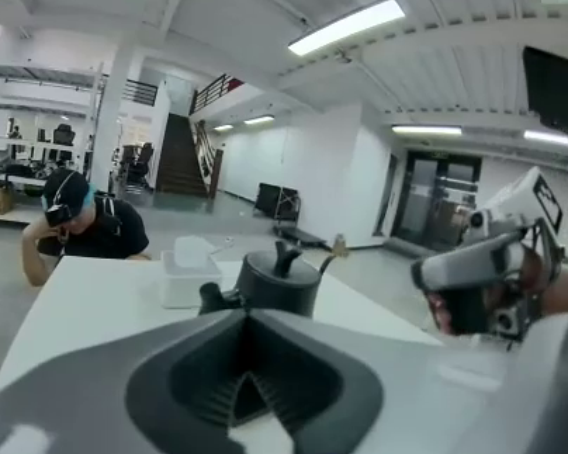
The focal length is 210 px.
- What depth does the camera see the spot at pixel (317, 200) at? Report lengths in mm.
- Approx. 4200 millimeters
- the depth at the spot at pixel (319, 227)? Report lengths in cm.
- Approx. 417 centimeters
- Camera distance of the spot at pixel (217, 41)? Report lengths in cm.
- Approx. 218 centimeters
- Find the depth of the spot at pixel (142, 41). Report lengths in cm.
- Approx. 173 centimeters
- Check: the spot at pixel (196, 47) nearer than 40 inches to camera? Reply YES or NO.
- NO
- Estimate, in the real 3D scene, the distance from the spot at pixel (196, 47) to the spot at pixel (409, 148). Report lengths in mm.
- Approx. 5313 millimeters
